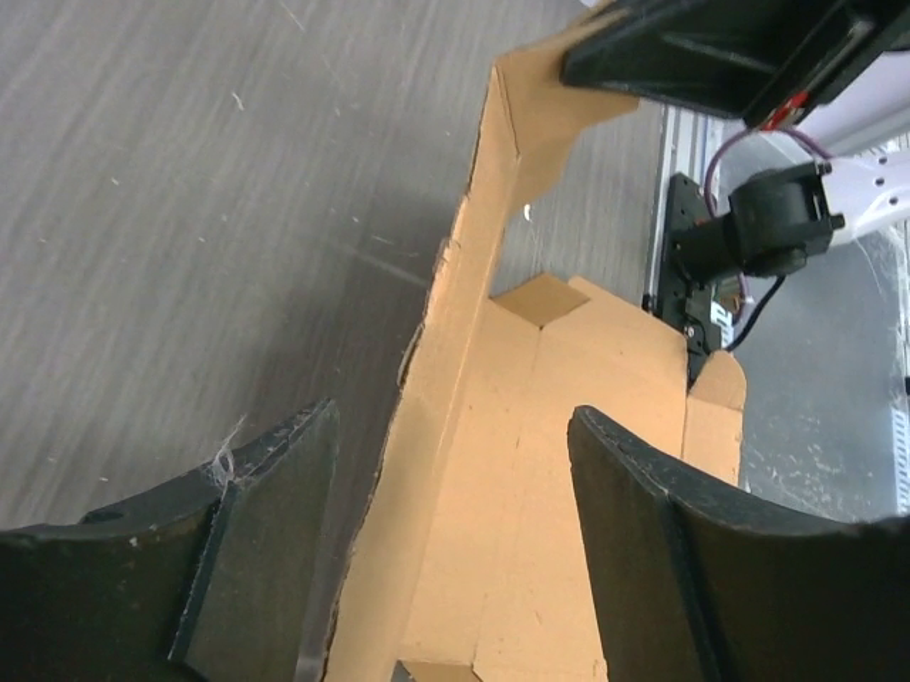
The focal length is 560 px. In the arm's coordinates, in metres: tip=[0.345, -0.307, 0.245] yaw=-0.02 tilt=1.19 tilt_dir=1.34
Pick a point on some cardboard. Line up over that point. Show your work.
Cardboard: at (532, 120)
Spot straight below the gripper: (274, 450)
Gap right in the picture ≈ 0.052 m
Gap up in the picture ≈ 0.126 m
Picture right, in the arm's axes = (cos(yaw), sin(yaw)) = (cos(-0.02), sin(-0.02)) = (1.000, -0.020)
Picture up, in the arm's axes = (-sin(yaw), cos(yaw)) = (0.020, 1.000)
Move = gap right × picture right + gap up × picture up = 0.052 × (1.000, -0.020) + 0.126 × (0.020, 1.000) = (0.055, 0.125) m
New position = tip + move = (0.345, -0.307) + (0.055, 0.125) = (0.400, -0.182) m
Distance to move = √(0.055² + 0.125²) = 0.137 m
Lined up before moving (within 0.02 m)? 0.137 ≥ 0.02, so no
